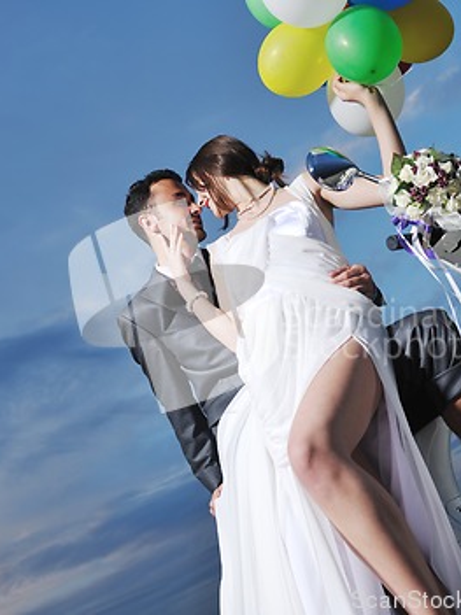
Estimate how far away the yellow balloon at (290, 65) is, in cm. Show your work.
Edge pixels: (257, 70), (332, 70)
True span ≈ 23.0 cm
Span in the image = 332 − 257 = 75 px
Focal length ≈ 810 px
Distance from the camera = focal length × true span / span in the image = 810 × 23.0 / 75 = 248.4 cm
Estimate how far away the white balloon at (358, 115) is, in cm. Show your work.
Edge pixels: (327, 100), (405, 100)
True span ≈ 24.4 cm
Span in the image = 405 − 327 = 78 px
Distance from the camera = focal length × true span / span in the image = 810 × 24.4 / 78 = 253.4 cm
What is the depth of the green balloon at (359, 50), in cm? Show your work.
Edge pixels: (364, 5), (364, 85)
True span ≈ 22.2 cm
Span in the image = 85 − 5 = 80 px
Distance from the camera = focal length × true span / span in the image = 810 × 22.2 / 80 = 224.8 cm
